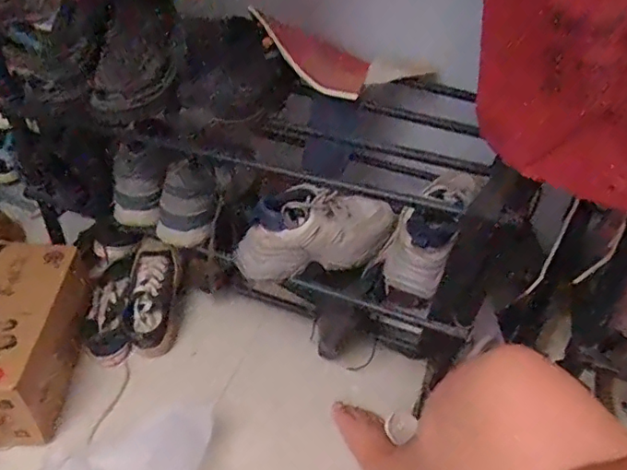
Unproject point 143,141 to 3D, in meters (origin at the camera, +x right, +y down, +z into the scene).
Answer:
(-0.261, -0.144, 0.836)

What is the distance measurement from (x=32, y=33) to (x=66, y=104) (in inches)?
4.27

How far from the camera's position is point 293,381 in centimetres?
101.8

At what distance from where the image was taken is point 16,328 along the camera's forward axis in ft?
2.765

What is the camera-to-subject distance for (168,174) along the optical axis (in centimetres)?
84.9

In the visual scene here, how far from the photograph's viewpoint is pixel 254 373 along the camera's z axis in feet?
3.283

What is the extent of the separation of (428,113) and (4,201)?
965 millimetres

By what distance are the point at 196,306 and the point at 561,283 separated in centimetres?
63.1

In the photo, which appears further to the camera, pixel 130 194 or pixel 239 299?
pixel 239 299

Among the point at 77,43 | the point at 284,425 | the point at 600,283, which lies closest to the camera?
the point at 600,283

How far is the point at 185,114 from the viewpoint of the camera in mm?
815

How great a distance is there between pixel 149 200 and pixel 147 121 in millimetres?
124

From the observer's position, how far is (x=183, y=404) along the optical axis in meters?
0.958

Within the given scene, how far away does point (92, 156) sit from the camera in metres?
0.873

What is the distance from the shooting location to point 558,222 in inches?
26.50

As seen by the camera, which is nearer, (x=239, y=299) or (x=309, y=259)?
(x=309, y=259)

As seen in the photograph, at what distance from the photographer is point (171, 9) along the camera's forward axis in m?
0.743

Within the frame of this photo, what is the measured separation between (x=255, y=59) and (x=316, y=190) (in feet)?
0.695

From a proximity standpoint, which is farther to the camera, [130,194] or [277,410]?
[277,410]

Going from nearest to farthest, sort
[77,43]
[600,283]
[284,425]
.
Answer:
[600,283] < [77,43] < [284,425]

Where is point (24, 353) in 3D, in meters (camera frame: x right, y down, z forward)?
(-0.440, 0.181, 0.830)

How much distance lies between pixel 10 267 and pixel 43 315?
0.119 m

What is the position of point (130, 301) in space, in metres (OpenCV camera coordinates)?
(-0.341, 0.124, 1.014)
